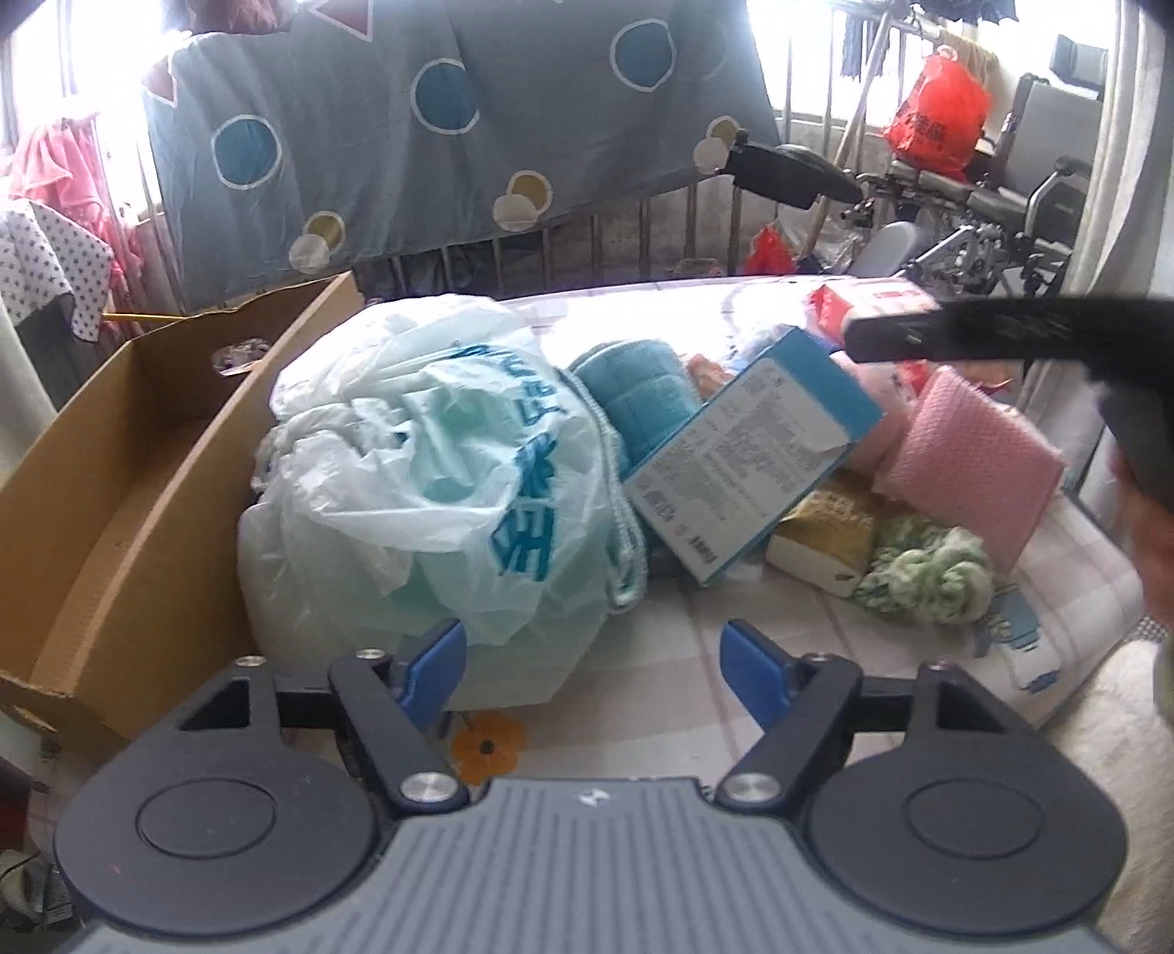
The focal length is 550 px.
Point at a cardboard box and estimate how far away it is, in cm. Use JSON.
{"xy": [715, 488], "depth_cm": 28.4}
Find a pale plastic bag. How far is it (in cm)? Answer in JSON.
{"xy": [438, 475], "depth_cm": 20.0}
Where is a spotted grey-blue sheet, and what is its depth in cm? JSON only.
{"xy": [381, 127], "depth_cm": 110.2}
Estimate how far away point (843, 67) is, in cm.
113.1
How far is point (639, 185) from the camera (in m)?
1.35
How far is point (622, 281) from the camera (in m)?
1.60
